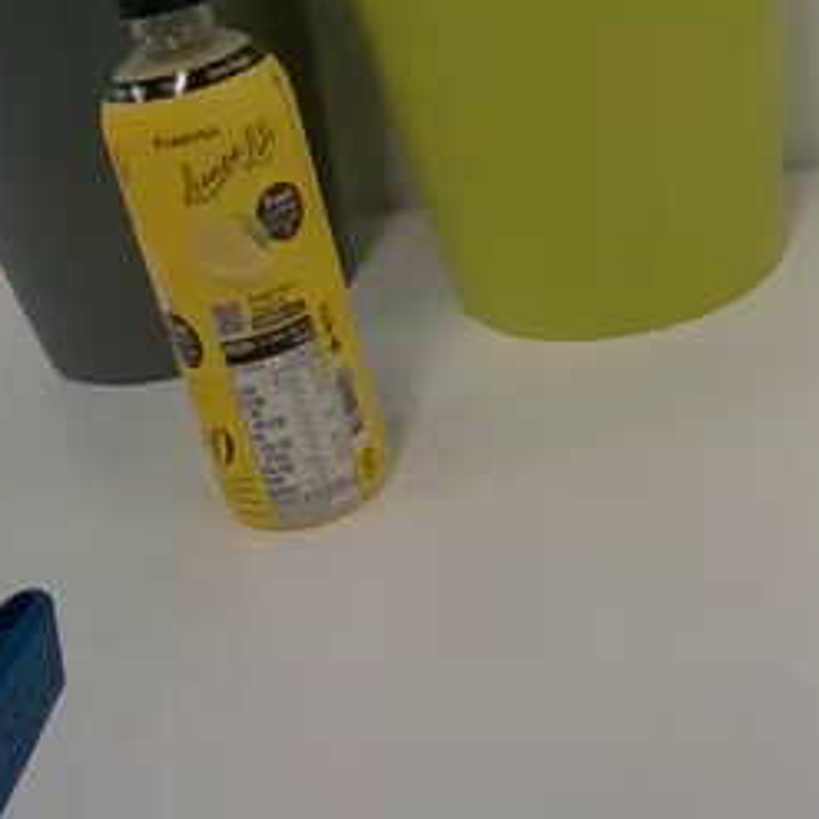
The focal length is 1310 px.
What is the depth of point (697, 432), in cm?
47.7
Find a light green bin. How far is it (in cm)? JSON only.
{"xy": [575, 18], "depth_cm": 49.0}
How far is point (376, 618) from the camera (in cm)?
41.3
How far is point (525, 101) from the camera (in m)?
0.51
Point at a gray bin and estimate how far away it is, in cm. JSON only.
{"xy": [4, 18], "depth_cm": 51.0}
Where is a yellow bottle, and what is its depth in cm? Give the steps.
Location: (220, 187)
Edge pixels: (145, 257), (322, 202)
Size in the image = sqrt((322 - 145)^2 + (257 - 202)^2) = 185 px
True size ≈ 6.1 cm
Distance from the camera = focal length * true size / size in the image = 1310 * 6.1 / 185 = 43.2 cm
